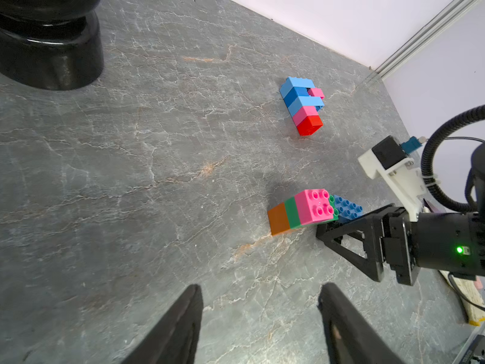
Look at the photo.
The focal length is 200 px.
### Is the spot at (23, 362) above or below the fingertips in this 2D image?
Below.

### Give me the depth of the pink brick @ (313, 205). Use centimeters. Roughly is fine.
21 centimetres.

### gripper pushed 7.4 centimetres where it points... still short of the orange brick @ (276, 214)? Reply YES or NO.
YES.

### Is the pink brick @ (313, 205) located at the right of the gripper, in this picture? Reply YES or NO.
YES.

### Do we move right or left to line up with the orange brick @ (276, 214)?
Right.

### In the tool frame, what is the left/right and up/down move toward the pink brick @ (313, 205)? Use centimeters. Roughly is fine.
Right by 6 centimetres, down by 3 centimetres.

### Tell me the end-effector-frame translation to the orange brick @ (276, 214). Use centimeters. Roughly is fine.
Right by 2 centimetres, down by 6 centimetres, forward by 15 centimetres.

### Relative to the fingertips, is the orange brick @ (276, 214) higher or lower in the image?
Higher.

